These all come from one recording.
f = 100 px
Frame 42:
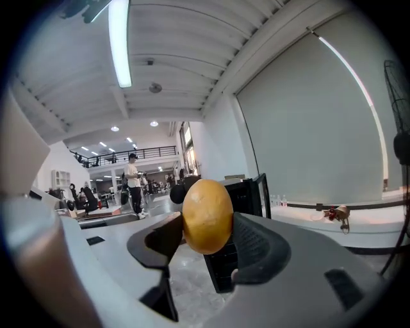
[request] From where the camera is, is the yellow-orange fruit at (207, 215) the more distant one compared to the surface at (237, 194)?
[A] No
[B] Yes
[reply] [A]
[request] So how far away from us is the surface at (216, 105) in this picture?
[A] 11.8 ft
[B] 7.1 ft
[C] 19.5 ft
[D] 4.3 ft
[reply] [B]
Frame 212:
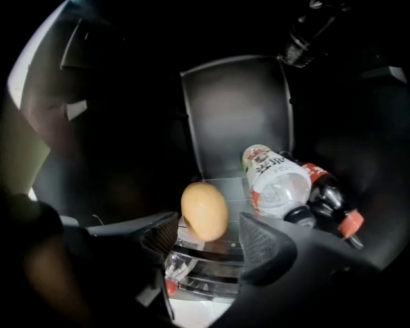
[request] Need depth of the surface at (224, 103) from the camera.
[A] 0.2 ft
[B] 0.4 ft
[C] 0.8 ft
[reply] [C]
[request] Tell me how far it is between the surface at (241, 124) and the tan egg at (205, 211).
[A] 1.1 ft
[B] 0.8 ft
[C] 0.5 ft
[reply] [B]
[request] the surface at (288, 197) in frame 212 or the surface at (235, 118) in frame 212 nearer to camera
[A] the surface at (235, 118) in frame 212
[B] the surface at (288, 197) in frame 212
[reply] [B]
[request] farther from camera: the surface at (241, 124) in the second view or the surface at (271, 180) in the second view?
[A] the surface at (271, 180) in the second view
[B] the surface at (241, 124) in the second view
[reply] [B]
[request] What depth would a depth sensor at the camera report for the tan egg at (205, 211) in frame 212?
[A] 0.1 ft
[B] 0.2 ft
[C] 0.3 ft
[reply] [C]
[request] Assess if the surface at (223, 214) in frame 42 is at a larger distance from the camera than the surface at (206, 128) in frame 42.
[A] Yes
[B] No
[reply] [B]
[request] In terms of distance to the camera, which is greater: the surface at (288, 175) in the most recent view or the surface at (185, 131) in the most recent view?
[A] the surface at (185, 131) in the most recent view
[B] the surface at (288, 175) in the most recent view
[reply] [A]
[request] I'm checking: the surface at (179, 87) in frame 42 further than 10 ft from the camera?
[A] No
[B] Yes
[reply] [A]
